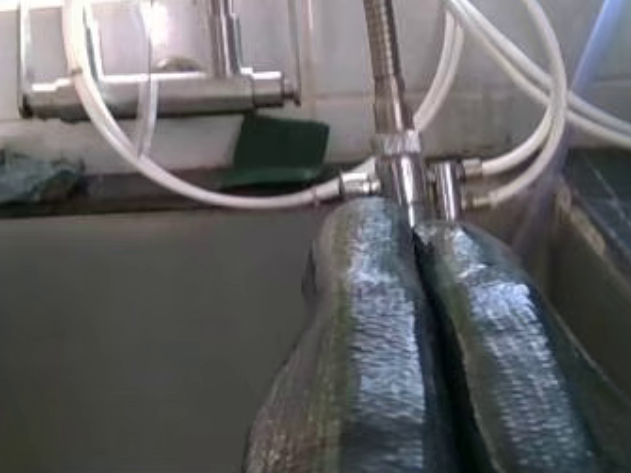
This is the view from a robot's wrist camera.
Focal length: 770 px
State how much farther from the camera the spot at pixel [492, 155] is than the spot at pixel [326, 396].

43.2cm

I'd like the distance from the camera to the spot at pixel [351, 309].

6.9cm

how far away is the spot at pixel [313, 366] from the camera in this shot

6.4cm

Which one is more in the foreground, the spot at pixel [19, 330] or the spot at pixel [558, 230]?

the spot at pixel [558, 230]

